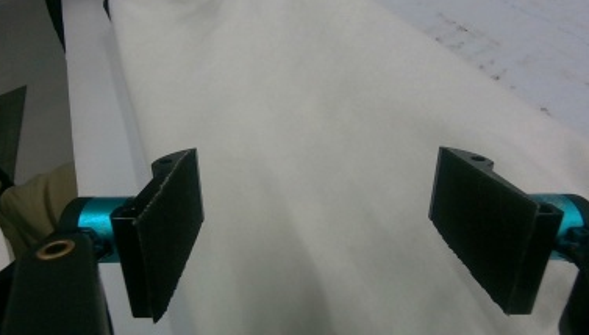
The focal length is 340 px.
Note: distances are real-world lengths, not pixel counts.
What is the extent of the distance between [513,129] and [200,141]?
16.6cm

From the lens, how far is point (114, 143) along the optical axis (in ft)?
0.70

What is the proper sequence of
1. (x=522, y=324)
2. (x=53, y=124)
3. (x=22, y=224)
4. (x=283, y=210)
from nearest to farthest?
(x=522, y=324) → (x=283, y=210) → (x=22, y=224) → (x=53, y=124)

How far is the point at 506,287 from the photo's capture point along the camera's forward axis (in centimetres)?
7.6

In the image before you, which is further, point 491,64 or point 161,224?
point 491,64

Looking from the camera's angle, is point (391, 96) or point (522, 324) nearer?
point (522, 324)

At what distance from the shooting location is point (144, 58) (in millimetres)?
260

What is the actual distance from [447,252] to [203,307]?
0.340 ft

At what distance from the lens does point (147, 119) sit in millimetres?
219

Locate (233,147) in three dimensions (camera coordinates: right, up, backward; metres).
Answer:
(-0.034, 0.011, -0.191)

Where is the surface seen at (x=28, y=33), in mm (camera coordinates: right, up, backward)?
(-1426, 718, -1768)

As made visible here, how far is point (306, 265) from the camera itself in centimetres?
14.5

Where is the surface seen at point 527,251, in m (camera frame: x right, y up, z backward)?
(0.048, -0.017, -0.071)

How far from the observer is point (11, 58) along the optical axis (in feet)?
5.39

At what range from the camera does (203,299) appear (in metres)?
0.14

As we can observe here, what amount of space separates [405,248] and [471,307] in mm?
31

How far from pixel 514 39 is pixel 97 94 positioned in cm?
28.2

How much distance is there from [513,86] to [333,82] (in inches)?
3.83

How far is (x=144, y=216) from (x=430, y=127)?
151 millimetres

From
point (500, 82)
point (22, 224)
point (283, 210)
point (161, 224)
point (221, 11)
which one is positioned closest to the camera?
point (161, 224)

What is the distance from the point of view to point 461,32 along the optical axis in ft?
0.72

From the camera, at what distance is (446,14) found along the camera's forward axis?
23.2 cm

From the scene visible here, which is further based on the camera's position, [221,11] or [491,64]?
[221,11]
